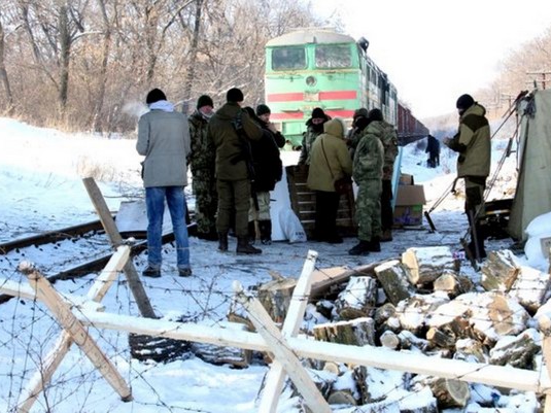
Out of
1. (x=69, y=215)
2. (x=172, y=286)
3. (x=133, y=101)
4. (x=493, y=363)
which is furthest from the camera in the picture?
(x=133, y=101)

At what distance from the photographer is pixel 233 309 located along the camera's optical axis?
202 inches

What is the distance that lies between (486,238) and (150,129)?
16.6ft

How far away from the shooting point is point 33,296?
11.2ft

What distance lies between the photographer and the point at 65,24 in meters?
29.0

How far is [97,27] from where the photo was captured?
31765mm

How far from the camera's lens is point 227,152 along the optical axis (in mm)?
8141

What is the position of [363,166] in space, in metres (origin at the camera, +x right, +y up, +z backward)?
(1.07, 0.49, -8.55)

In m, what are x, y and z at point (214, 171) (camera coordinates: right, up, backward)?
(-0.77, 0.44, -8.85)

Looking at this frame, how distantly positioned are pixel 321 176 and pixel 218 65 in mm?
26048

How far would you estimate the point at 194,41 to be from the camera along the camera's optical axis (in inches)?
1301

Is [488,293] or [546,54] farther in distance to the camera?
[546,54]

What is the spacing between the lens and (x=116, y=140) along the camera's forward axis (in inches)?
918

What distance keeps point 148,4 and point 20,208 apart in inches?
873

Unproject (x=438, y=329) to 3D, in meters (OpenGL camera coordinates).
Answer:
(1.13, -0.85, -4.89)

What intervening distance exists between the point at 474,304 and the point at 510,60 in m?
78.4

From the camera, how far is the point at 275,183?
9290 mm

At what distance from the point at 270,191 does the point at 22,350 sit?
16.2ft

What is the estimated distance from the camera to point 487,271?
19.1ft

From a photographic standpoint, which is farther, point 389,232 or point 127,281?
point 389,232

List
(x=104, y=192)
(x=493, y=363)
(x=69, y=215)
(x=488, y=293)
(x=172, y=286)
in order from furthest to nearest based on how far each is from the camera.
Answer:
(x=104, y=192) > (x=69, y=215) > (x=172, y=286) > (x=488, y=293) > (x=493, y=363)

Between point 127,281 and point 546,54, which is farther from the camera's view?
point 546,54

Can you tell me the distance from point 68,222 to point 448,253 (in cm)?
668
